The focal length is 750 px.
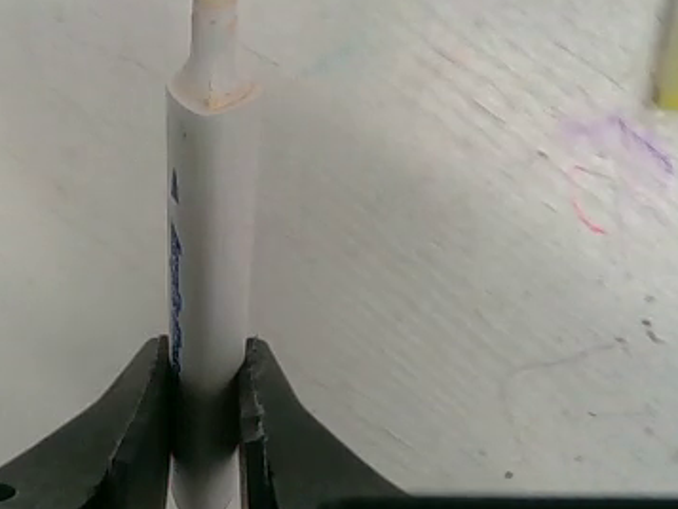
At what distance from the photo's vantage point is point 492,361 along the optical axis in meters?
0.20

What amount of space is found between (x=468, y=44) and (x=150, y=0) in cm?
8.2

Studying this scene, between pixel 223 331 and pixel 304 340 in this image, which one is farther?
pixel 304 340

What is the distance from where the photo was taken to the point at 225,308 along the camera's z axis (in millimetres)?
138

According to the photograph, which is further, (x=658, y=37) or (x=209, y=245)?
(x=658, y=37)

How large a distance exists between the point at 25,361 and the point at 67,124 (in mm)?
70

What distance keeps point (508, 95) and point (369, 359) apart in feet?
0.25

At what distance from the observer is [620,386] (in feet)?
0.65

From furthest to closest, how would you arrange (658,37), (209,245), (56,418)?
(56,418) → (658,37) → (209,245)

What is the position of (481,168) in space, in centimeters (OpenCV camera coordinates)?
(3.5, -2.1, 19.3)

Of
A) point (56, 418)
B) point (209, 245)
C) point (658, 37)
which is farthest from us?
point (56, 418)

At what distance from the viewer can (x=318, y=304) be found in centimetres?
20.0

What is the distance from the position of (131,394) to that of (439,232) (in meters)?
0.11

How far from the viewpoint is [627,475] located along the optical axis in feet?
0.66

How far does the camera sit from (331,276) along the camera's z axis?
0.652ft

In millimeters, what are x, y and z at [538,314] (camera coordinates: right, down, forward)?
(50, 15, 197)

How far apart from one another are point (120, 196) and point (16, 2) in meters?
0.06

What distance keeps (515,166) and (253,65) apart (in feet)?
0.23

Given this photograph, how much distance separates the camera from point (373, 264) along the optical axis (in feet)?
0.65

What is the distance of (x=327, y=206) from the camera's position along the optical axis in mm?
196

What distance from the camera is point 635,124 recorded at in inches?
7.48

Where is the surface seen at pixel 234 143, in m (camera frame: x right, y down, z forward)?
(-0.019, -0.020, 0.133)

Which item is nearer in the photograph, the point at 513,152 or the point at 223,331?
the point at 223,331
